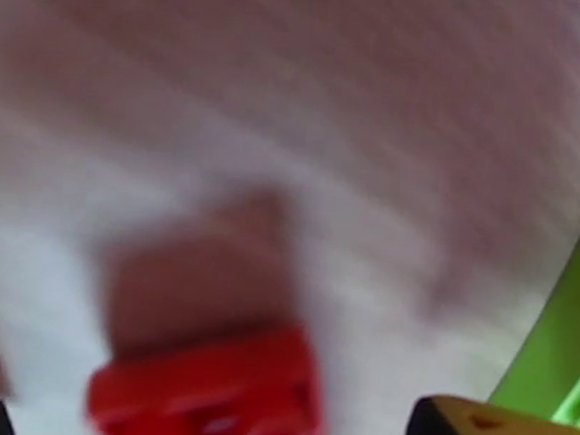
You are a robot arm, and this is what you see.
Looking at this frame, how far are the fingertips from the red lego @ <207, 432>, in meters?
0.010 meters.
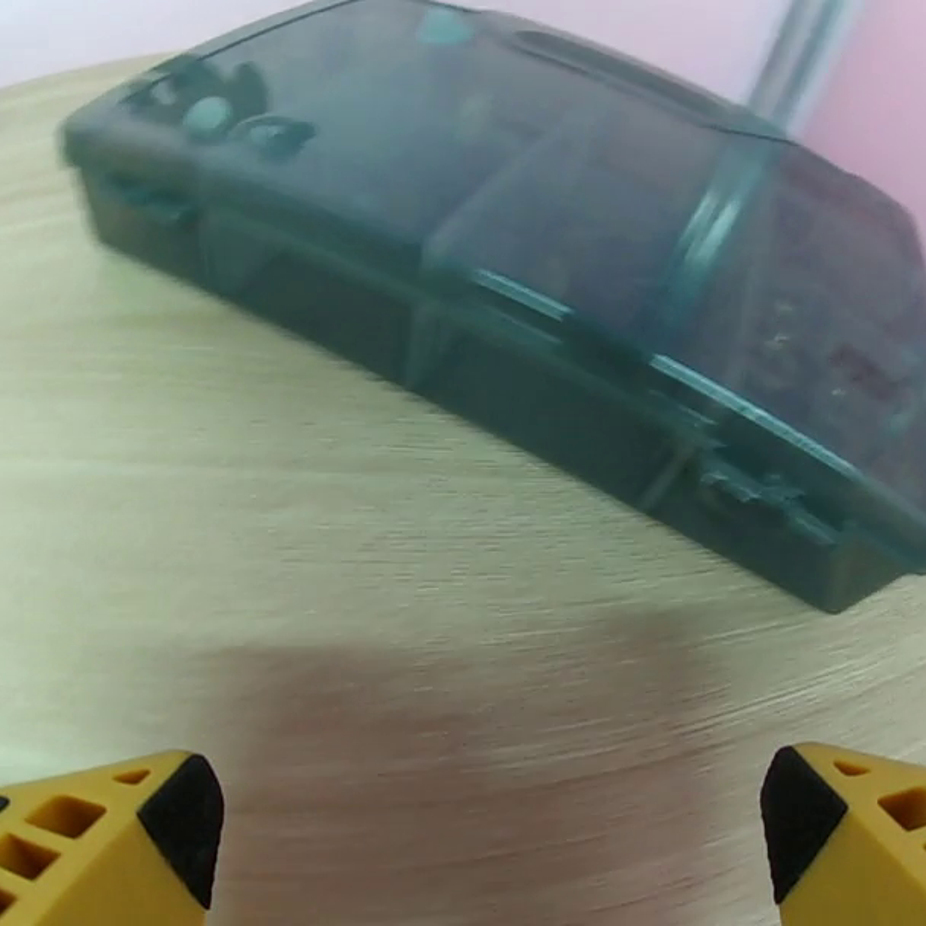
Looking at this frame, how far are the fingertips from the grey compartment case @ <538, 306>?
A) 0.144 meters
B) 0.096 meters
B)
